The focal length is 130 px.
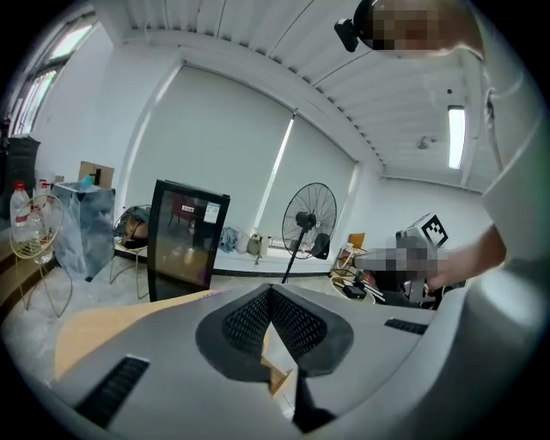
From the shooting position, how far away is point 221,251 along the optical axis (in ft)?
4.879

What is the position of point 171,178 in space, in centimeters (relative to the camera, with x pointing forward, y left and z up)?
(123.2, 116.9, 48.6)

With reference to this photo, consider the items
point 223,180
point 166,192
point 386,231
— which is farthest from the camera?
point 386,231

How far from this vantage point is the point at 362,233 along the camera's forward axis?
2.667m

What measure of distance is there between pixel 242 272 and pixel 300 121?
2.415 meters

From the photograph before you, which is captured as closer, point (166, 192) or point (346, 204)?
point (166, 192)

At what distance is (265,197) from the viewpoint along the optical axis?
180.4 cm

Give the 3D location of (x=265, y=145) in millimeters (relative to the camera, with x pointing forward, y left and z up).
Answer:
(1604, 107, 1009)

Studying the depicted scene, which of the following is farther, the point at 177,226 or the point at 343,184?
the point at 343,184

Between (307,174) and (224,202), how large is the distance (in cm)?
168.0

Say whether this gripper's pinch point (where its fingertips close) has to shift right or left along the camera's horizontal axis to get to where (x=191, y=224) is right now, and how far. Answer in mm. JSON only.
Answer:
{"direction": "left", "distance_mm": 440}

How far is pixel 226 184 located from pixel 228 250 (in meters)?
0.823

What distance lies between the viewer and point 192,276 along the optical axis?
27.81 inches

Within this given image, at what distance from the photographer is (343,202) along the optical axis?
2.507 meters

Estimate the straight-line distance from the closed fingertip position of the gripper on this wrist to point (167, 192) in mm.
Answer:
688

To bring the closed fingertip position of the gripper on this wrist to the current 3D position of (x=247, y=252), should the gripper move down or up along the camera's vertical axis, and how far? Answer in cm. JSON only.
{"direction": "down", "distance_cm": 36.3}

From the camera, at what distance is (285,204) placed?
197.0 cm

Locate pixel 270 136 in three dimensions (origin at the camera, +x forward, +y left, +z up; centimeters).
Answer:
(159.3, 3.8, 115.5)

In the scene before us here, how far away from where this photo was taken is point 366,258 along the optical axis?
0.190 m

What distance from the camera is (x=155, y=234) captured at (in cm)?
52.7

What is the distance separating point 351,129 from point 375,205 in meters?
2.010

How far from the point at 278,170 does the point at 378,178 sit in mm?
2728

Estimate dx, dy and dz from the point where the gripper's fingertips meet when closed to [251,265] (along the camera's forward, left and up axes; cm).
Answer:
(161.2, 30.8, -57.8)

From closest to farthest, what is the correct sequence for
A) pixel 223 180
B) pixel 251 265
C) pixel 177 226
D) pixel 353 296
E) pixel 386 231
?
pixel 177 226 < pixel 353 296 < pixel 223 180 < pixel 251 265 < pixel 386 231

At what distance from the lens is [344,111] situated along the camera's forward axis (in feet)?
5.202

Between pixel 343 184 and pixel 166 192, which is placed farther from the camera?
pixel 343 184

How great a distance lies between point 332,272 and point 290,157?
240.3 centimetres
